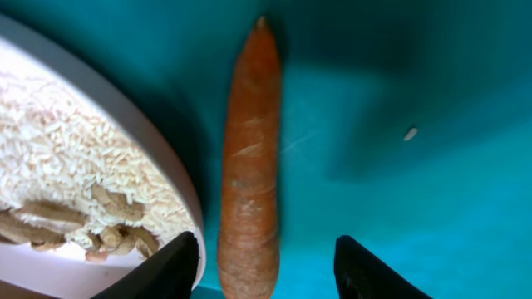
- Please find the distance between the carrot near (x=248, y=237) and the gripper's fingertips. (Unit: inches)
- Approx. 0.3 in.
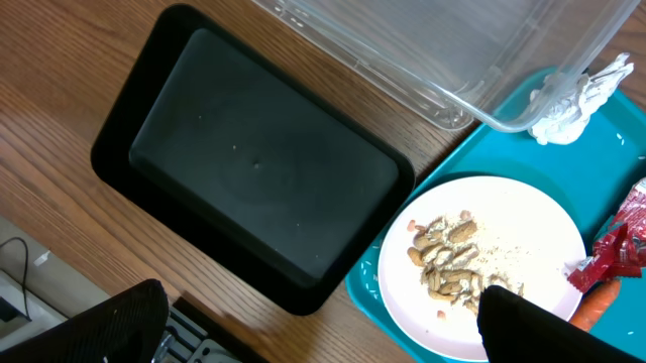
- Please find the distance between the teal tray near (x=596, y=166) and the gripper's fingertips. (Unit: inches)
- Approx. 12.7 in.
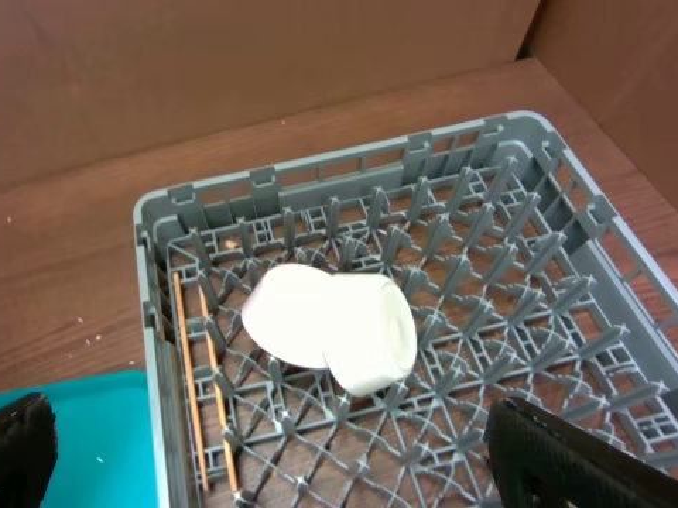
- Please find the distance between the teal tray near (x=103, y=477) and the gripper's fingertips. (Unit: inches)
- Approx. 17.6 in.
